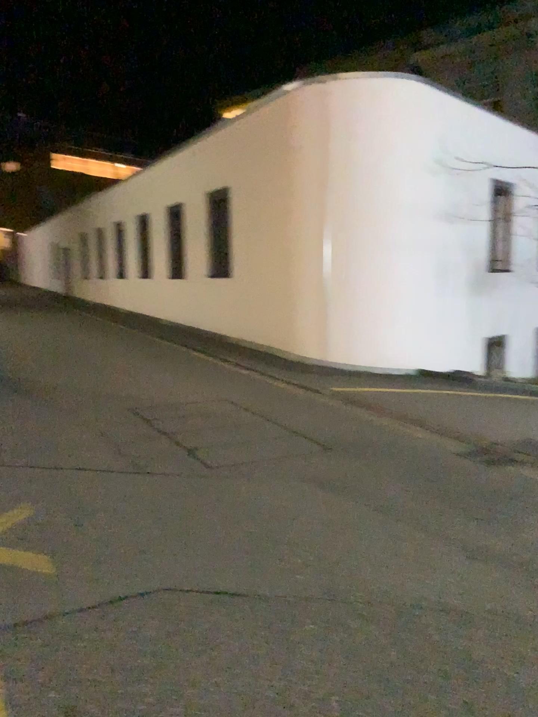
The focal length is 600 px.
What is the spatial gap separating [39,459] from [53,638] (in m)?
2.35

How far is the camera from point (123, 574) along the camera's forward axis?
3.02m

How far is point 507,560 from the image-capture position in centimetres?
329

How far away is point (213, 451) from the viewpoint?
4996 millimetres

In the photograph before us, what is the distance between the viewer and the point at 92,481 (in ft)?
13.9

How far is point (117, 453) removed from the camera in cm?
482

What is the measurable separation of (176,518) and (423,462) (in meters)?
2.19

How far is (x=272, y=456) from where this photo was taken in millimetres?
4934

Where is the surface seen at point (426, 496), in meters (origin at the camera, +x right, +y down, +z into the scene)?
(1.10, 1.01, 4.17)

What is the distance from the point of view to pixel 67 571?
3027 mm

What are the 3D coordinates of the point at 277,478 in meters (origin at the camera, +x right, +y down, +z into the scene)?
(0.07, 0.95, 4.43)

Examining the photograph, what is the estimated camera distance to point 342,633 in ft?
8.48

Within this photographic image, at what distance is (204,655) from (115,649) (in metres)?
0.37

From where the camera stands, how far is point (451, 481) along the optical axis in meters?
4.44

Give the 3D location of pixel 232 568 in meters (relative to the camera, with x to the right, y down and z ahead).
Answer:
(-0.18, 1.13, 3.10)

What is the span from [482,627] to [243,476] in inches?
84.8

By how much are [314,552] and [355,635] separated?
2.49 ft
